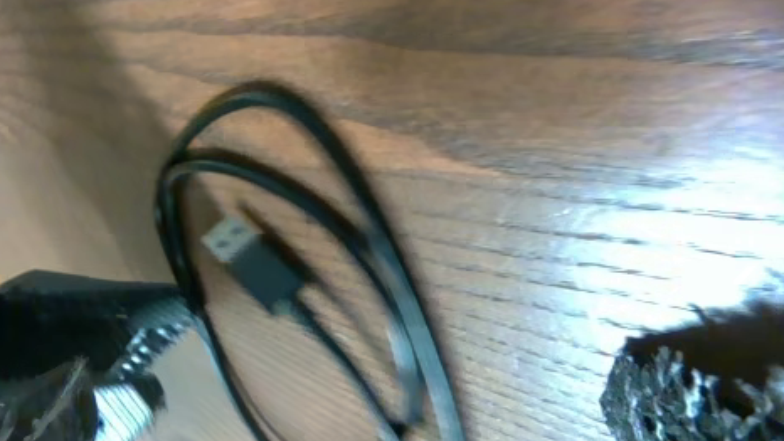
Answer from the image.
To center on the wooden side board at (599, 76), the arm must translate right.
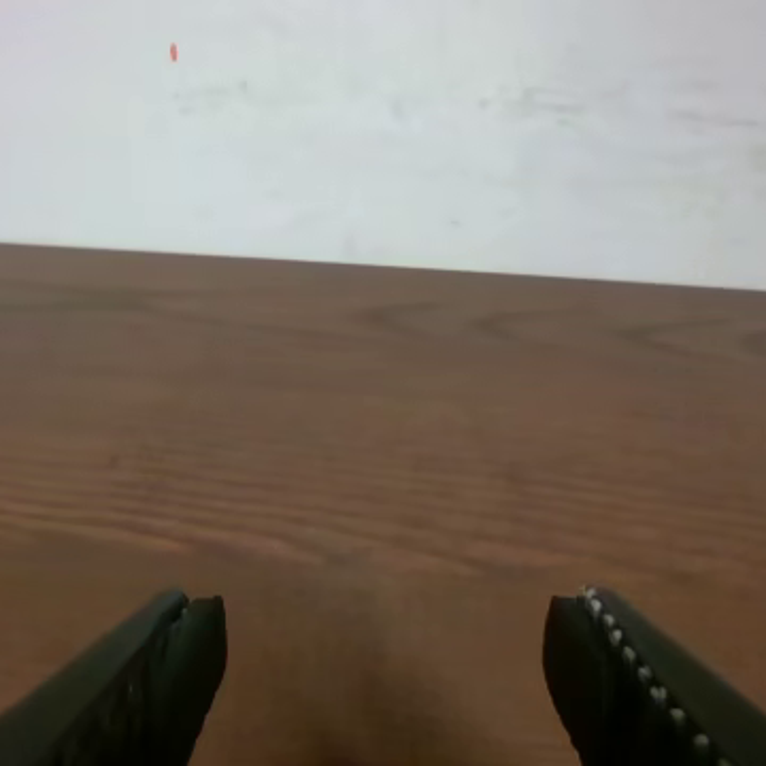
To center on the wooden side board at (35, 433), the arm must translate left.
